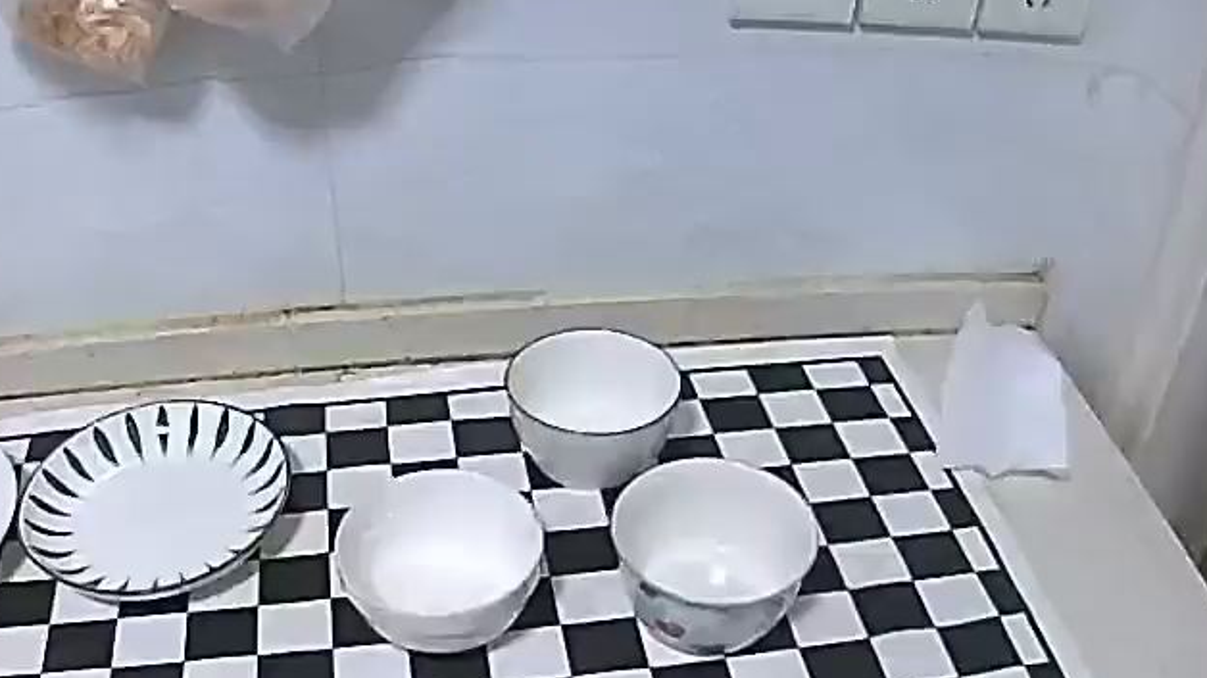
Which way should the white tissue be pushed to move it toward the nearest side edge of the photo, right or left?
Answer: right
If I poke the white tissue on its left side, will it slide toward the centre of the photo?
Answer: no
